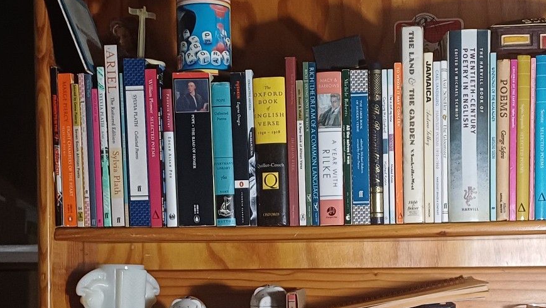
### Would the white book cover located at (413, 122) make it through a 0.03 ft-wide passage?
No.

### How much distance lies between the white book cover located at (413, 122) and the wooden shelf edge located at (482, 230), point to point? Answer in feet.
Roughly 0.5 ft.

